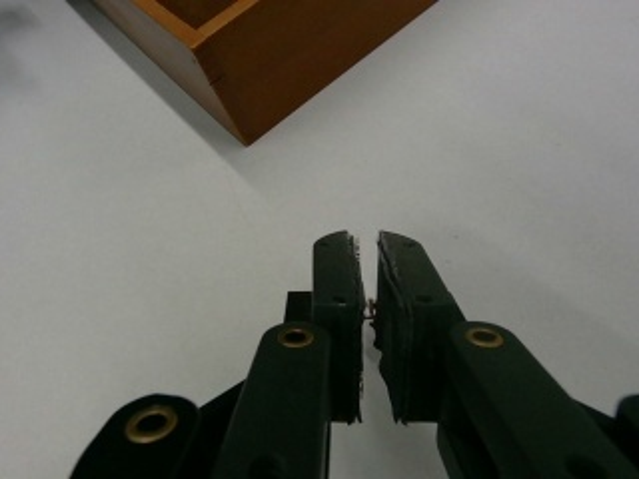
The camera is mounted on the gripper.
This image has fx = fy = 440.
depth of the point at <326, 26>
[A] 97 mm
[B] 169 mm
B
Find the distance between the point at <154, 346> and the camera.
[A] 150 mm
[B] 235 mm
A
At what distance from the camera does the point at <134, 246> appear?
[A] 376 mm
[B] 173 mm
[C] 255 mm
B
